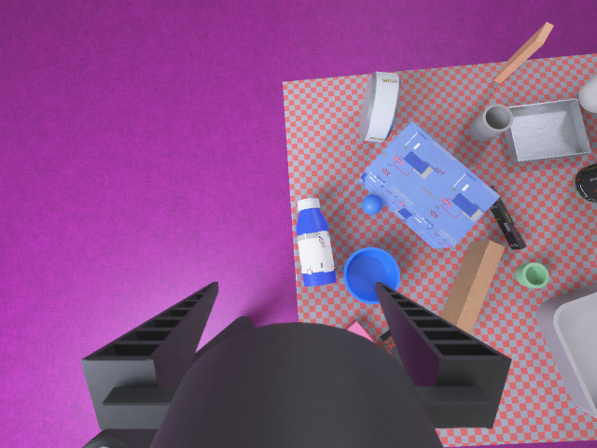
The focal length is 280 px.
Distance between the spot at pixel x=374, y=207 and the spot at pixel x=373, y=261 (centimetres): 7.6 cm
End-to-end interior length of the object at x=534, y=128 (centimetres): 9.7 cm
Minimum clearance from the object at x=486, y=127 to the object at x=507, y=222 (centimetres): 6.8 cm
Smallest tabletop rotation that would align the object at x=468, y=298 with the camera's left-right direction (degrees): 65 degrees
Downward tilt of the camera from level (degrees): 83 degrees
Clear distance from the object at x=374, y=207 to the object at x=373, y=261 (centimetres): 4.6 cm
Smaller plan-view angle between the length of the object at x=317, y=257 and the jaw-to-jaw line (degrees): 82 degrees
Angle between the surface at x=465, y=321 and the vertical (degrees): 90 degrees
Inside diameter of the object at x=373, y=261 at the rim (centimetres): 6.6 cm
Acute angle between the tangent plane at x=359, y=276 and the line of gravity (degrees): 90 degrees
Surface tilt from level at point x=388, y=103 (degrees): 21 degrees
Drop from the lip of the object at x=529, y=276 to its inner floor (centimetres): 1.3 cm
